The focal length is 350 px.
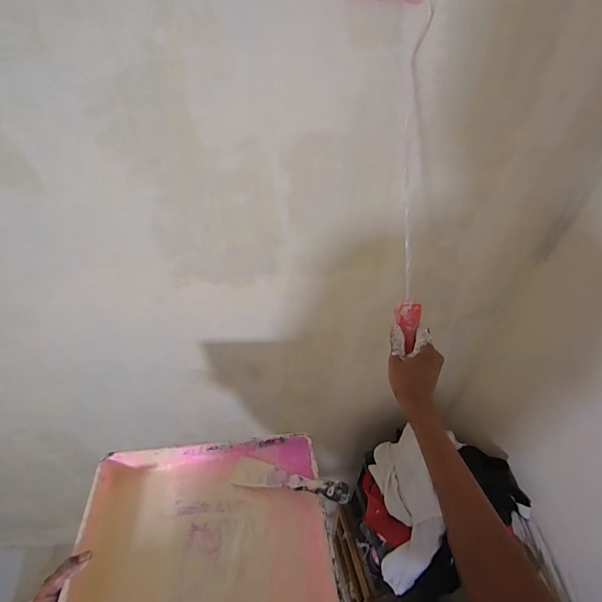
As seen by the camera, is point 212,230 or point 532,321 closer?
point 212,230

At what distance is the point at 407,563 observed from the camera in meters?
1.10

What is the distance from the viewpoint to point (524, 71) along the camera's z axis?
0.59 meters

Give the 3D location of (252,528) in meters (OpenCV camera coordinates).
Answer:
(-0.076, 0.357, 0.548)

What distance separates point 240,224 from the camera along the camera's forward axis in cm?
73.8

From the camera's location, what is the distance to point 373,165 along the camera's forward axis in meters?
0.68

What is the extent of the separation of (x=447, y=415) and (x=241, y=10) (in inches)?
51.98

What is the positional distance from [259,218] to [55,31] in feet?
1.36

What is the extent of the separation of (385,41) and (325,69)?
0.10 m

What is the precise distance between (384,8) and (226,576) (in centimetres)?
85.2

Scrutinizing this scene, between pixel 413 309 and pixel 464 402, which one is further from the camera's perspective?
pixel 464 402

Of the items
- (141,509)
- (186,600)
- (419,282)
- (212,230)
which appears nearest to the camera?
(186,600)

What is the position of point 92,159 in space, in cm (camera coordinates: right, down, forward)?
(-38.7, -26.2, 64.9)

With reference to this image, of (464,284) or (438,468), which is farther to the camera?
(464,284)

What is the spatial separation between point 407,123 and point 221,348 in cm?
73.8

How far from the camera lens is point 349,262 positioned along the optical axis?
0.84 m

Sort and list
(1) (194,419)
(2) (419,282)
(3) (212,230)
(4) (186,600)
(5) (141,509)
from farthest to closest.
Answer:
(1) (194,419), (2) (419,282), (3) (212,230), (5) (141,509), (4) (186,600)

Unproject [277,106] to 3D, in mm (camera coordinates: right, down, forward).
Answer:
(-39, -331, 594)

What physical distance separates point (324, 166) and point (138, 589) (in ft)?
2.42

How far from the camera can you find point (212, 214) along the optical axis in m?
0.71

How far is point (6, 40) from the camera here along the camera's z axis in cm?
52.0

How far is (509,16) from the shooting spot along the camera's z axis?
0.54 m

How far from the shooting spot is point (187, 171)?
655mm
